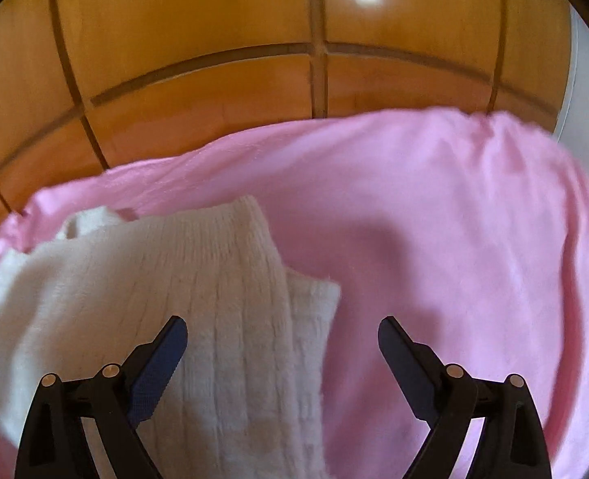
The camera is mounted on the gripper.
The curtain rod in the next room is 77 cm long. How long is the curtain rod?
The curtain rod is 77 cm long.
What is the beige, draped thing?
A piece of fabric
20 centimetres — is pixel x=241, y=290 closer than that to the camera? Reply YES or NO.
YES
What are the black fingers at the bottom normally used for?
Gripping
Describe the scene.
A bunched beige item lies against a soft pink surface, with brown wooden panels behind it. Two dark gripper fingers reach in from the bottom of the view. Light comes in from the right side.
